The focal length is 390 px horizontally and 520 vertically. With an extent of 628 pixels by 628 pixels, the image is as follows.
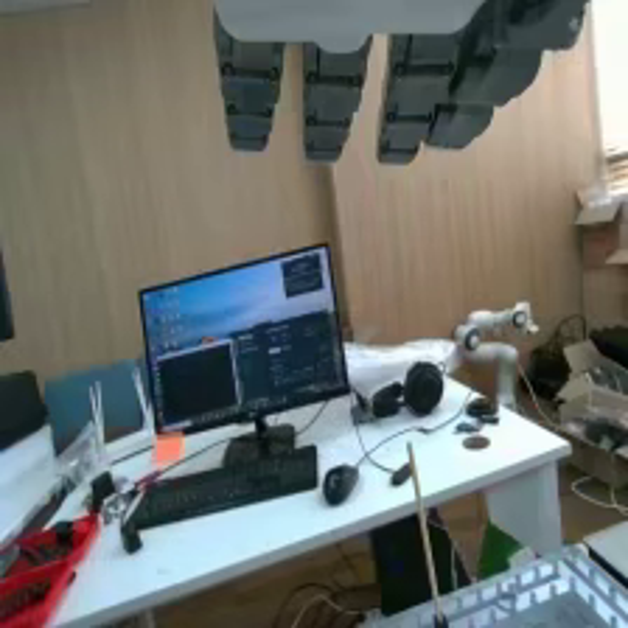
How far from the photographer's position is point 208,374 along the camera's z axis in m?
1.040

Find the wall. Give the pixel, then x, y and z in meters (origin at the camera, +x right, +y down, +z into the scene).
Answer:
(127, 141), at (-1.281, -0.870, 2.569)

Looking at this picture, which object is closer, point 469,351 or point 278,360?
point 278,360

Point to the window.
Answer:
[615, 85]

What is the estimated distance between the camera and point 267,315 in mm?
1044

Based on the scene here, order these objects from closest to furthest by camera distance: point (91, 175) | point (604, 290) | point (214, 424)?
1. point (214, 424)
2. point (91, 175)
3. point (604, 290)

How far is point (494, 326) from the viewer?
2.631 m

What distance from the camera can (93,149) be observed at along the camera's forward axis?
8.331 ft

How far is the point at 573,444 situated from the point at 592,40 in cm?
246.0

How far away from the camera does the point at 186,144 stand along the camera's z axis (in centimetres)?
262.6

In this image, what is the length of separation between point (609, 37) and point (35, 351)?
14.659 feet

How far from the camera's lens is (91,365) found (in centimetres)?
256.3

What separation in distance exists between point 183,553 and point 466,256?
2476 millimetres

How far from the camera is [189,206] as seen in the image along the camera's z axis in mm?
2638

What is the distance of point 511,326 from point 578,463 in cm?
87.2

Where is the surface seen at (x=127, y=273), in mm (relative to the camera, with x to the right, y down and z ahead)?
(-1287, -202, 2587)

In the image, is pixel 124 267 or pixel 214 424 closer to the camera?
pixel 214 424

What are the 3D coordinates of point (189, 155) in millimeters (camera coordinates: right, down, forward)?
(-883, -814, 2630)

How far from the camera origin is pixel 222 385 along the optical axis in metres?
1.040
